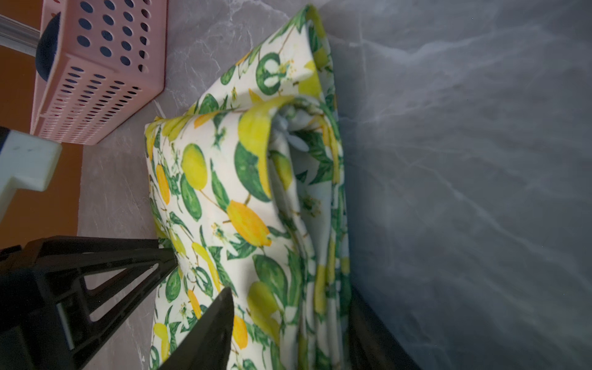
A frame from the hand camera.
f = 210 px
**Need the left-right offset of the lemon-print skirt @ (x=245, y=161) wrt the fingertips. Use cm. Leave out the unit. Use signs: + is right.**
-1.4

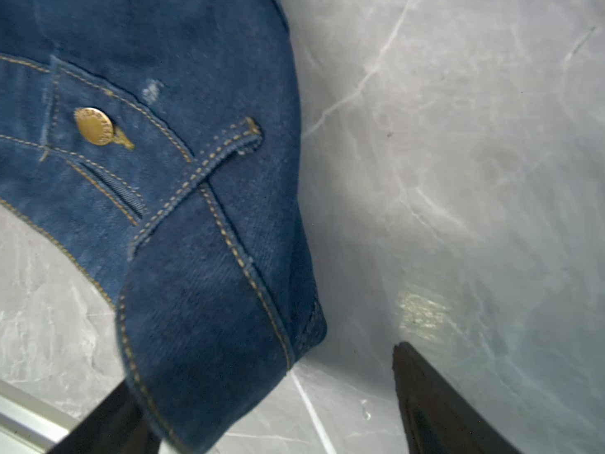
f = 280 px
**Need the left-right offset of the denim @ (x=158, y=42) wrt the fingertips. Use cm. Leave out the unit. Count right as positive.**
-4.8

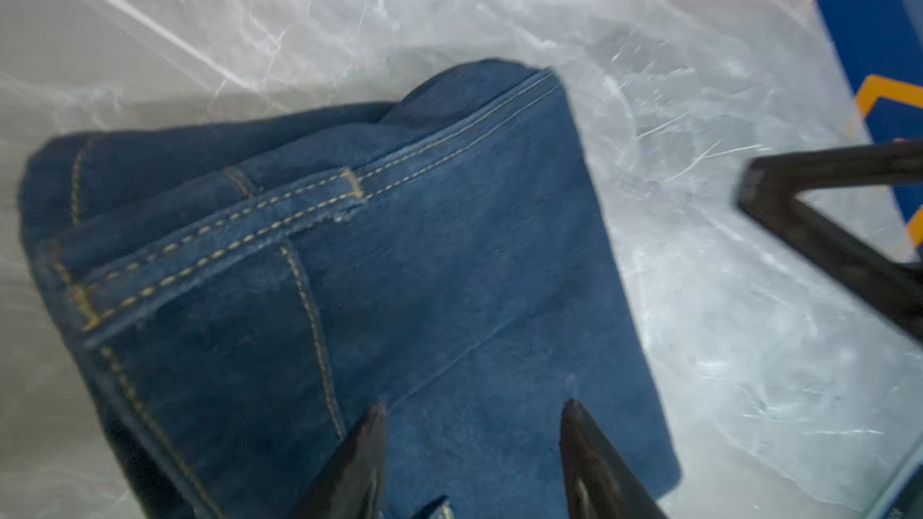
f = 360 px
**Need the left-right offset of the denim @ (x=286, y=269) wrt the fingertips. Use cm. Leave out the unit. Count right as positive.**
-6.1

